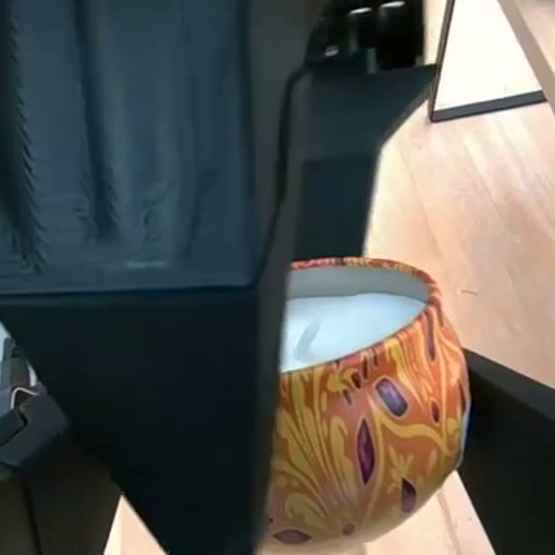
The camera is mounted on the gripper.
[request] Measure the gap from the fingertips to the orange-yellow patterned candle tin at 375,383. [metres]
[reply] 0.043 m
